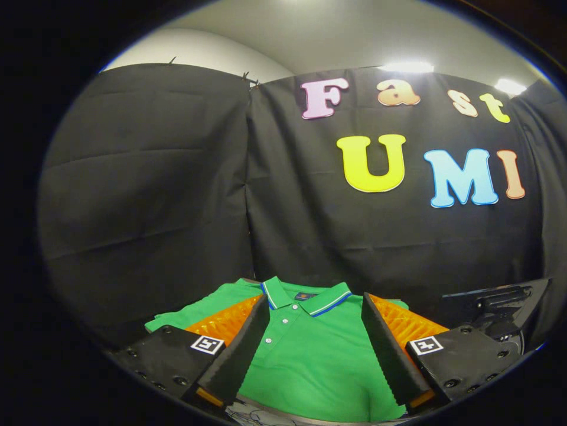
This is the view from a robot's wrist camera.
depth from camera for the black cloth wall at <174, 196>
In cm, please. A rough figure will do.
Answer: About 67 cm.
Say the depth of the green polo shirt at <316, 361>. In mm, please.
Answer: About 164 mm.
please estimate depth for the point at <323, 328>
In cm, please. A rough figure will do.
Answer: About 23 cm.
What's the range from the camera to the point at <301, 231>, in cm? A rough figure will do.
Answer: About 91 cm.
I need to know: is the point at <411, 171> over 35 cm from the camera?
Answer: Yes.
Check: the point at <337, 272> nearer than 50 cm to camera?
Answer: No.
